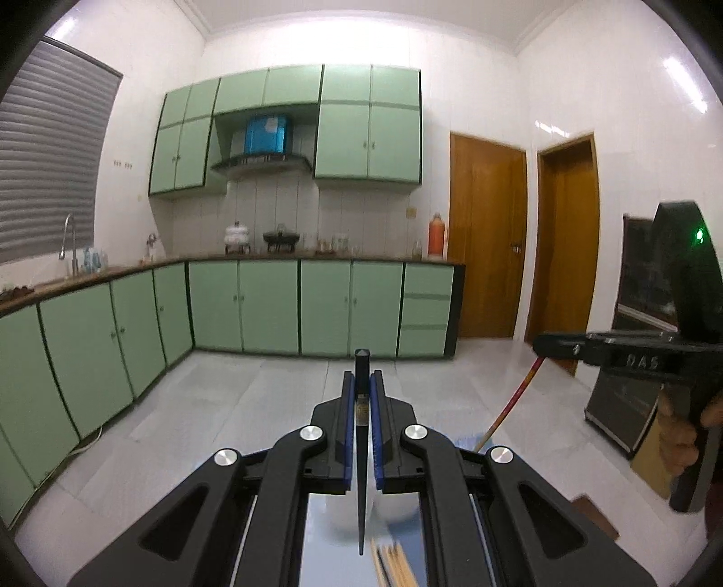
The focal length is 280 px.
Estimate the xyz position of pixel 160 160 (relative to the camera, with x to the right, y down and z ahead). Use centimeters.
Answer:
(-175.0, -127.7, 168.0)

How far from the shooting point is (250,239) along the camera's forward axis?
231.3cm

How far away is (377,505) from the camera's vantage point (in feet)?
1.095

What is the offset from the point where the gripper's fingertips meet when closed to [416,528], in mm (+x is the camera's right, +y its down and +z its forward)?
(83, 299, 184)

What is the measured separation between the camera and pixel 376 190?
221.9 cm

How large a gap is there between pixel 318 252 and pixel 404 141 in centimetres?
105.7

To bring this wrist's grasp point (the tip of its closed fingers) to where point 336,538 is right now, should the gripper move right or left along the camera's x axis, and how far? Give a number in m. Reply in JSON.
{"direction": "left", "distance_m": 0.036}

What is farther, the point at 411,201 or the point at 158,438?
the point at 411,201

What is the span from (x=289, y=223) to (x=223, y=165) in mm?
797

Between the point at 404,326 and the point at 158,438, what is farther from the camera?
the point at 404,326

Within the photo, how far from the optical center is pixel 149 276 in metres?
1.374

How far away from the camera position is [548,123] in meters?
1.804

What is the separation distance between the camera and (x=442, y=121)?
2.109 metres

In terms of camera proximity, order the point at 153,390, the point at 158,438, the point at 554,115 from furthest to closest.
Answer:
1. the point at 554,115
2. the point at 153,390
3. the point at 158,438

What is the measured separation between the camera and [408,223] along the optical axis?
2346mm

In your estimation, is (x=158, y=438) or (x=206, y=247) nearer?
(x=158, y=438)

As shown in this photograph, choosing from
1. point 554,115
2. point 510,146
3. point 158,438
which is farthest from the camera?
point 510,146

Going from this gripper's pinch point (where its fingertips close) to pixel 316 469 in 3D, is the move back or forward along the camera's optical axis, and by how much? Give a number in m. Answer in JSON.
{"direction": "back", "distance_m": 0.064}

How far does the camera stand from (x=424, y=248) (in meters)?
2.371

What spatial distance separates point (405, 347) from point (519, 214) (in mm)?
1796

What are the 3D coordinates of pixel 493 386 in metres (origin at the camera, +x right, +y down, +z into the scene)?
(0.906, 0.544, 1.701)

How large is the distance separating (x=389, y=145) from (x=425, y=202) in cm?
69.5

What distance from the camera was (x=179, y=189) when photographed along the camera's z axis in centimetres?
178.1

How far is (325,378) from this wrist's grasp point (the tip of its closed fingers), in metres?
1.731

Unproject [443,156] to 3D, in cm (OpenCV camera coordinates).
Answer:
(75.1, -139.1, 220.1)

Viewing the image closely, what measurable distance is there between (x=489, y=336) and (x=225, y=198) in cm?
293.3

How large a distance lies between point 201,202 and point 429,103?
2.375 meters
